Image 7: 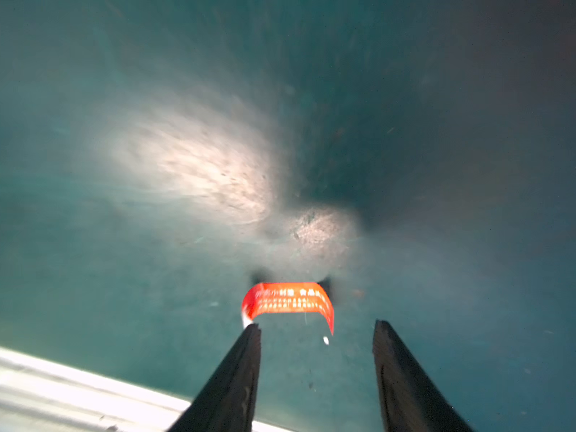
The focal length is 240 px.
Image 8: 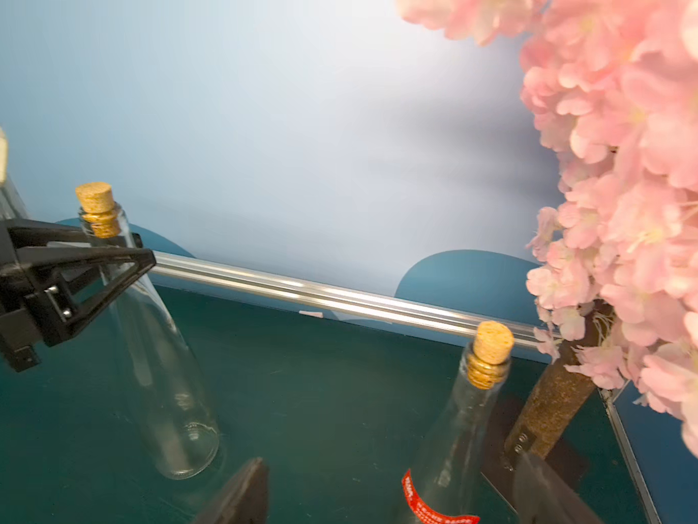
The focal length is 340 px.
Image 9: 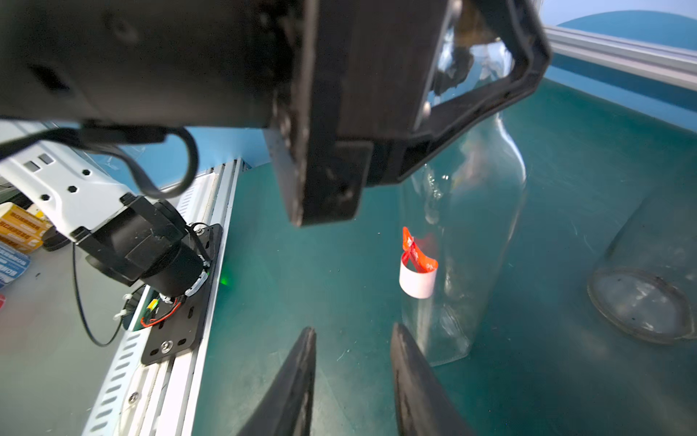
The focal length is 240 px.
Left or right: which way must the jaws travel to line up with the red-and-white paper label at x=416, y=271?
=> right
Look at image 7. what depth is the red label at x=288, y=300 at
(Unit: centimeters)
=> Close to 14.1 cm.
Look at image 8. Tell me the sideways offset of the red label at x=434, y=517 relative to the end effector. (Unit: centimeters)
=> Maybe 3.9 cm right.
